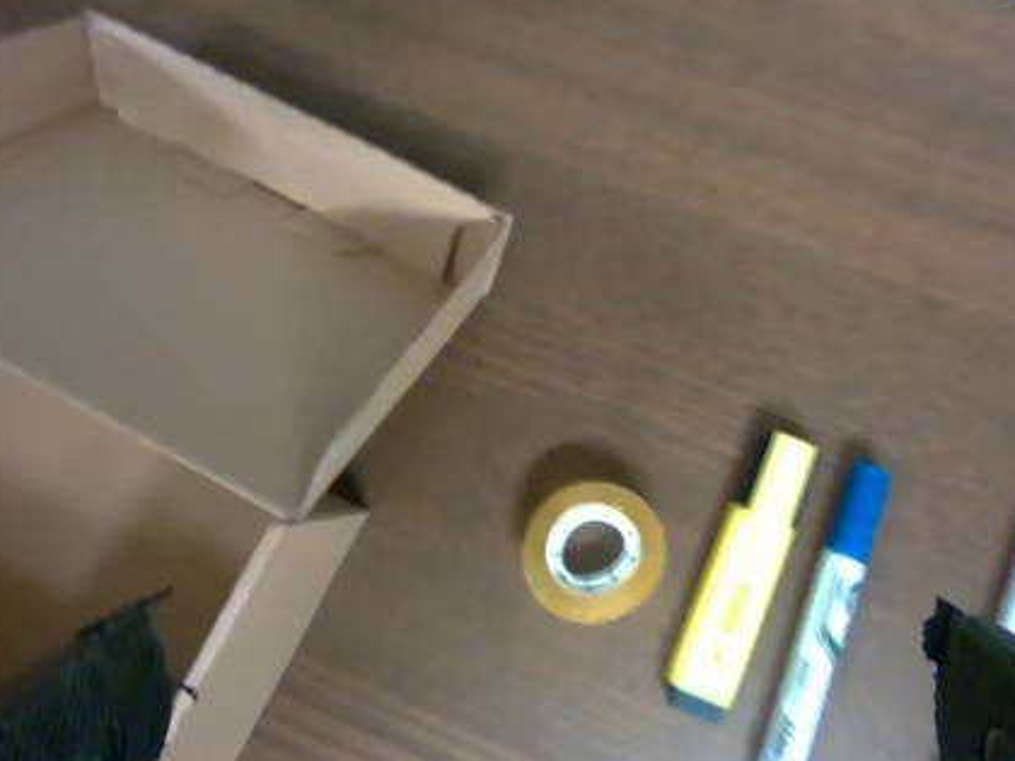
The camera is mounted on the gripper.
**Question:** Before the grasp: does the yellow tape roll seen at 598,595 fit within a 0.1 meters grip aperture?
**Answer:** yes

